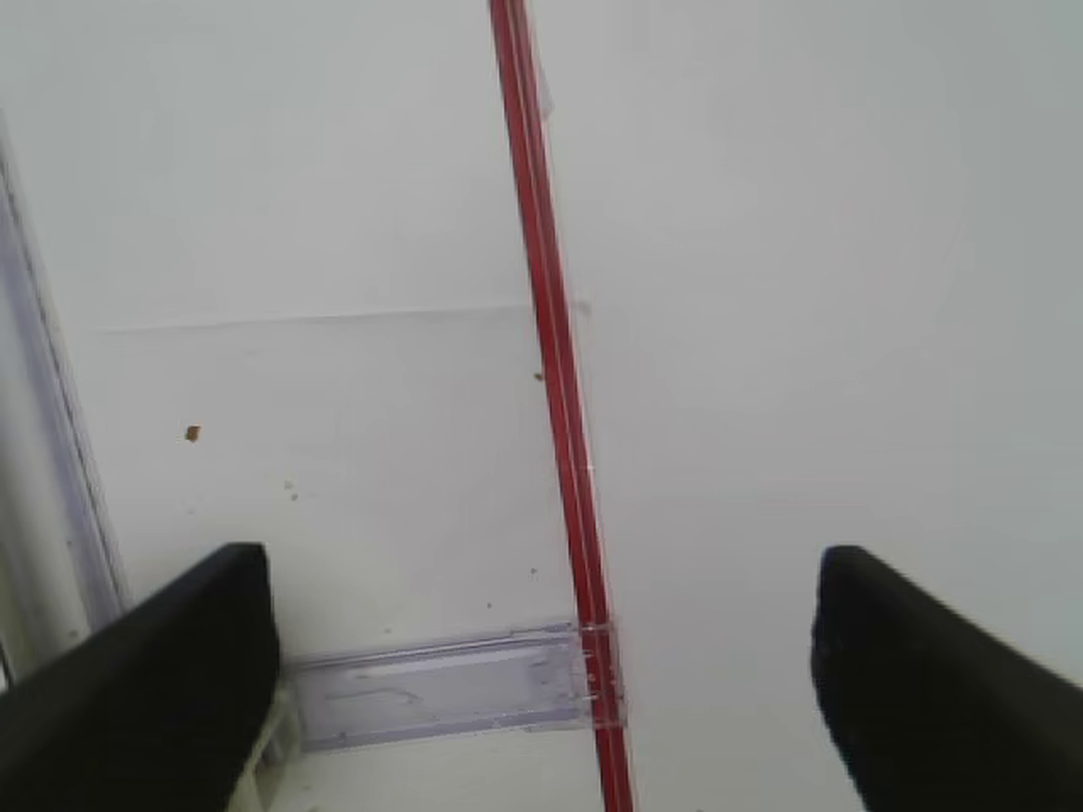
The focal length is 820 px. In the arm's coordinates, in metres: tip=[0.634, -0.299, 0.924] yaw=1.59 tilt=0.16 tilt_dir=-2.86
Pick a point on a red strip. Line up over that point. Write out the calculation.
Red strip: at (550, 339)
Going straight down, the gripper lands at: (561, 377)
Gap right in the picture: about -0.004 m
Gap up in the picture: about 0.013 m
Picture right, in the arm's axes = (cos(yaw), sin(yaw)) = (cos(1.59), sin(1.59)) = (-0.019, 1.000)
Picture up, in the arm's axes = (-sin(yaw), cos(yaw)) = (-1.000, -0.019)
Move = gap right * picture right + gap up * picture up = -0.004 * (-0.019, 1.000) + 0.013 * (-1.000, -0.019) = (-0.013, -0.004) m
Goal = tip + move = (0.634, -0.299) + (-0.013, -0.004) = (0.621, -0.303) m
Length of the move = sqrt((-0.013)^2 + (-0.004)^2) = 0.014 m
Lined up already (within 0.02 m)? 0.014 < 0.02, so yes
